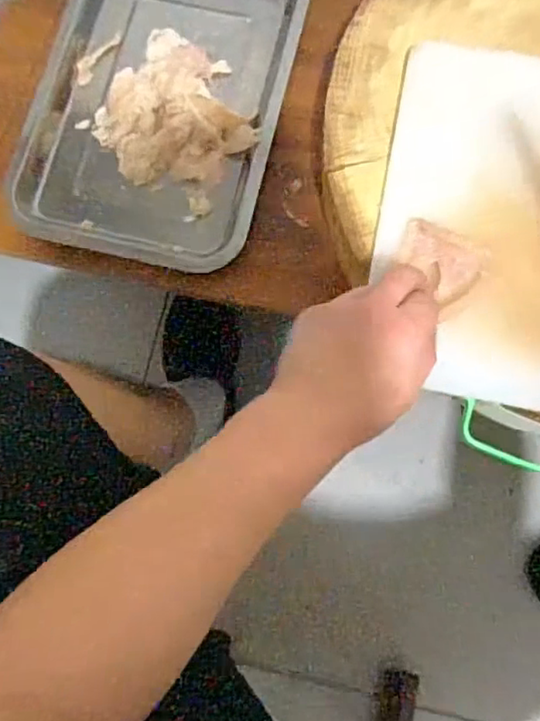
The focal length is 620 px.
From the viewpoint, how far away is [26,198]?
52.6 centimetres

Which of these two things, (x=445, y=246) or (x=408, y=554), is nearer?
(x=445, y=246)

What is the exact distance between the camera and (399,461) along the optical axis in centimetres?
80.3

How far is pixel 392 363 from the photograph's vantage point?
35.0cm

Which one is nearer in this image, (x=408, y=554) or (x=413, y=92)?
(x=413, y=92)

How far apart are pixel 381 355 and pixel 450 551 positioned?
51.8 cm

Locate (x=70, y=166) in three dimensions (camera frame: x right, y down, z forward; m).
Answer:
(-0.177, -0.172, 0.552)

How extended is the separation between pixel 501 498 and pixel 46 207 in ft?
2.01

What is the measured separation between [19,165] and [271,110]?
220 millimetres

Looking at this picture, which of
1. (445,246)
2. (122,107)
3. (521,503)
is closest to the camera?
(445,246)

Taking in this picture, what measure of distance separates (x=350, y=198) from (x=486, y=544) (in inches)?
20.08

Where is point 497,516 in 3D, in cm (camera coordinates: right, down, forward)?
(28.6, 19.5, 76.5)

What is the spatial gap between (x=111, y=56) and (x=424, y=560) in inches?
26.40

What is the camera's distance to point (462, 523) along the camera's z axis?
2.553 ft

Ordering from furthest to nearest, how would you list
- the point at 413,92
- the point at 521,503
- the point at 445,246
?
1. the point at 521,503
2. the point at 413,92
3. the point at 445,246

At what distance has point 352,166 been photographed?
468 mm

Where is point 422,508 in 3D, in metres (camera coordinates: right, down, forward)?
(0.199, 0.191, 0.795)

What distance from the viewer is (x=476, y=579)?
0.76m

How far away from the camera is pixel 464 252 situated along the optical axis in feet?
1.40

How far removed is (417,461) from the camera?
79.9 centimetres

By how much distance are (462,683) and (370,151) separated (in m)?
0.63

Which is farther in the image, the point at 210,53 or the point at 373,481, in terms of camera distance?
the point at 373,481

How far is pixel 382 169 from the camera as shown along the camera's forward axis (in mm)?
467
